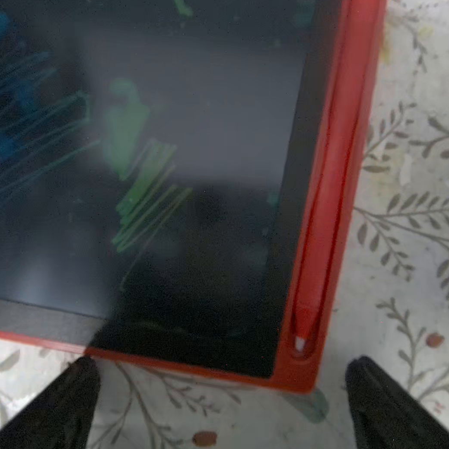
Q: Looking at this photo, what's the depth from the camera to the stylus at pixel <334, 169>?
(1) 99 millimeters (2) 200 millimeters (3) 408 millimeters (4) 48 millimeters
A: (1)
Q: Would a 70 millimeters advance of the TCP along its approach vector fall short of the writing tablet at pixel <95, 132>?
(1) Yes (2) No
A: (2)
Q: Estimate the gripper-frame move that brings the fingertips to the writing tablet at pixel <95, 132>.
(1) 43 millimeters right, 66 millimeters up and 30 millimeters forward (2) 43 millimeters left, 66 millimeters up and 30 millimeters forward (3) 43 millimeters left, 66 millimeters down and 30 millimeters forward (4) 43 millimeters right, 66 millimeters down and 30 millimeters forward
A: (2)
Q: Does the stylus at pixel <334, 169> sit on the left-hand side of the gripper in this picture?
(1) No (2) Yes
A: (1)
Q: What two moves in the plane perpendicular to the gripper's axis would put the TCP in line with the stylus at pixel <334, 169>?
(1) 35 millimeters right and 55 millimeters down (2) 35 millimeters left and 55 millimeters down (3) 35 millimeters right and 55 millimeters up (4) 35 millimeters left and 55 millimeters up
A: (3)
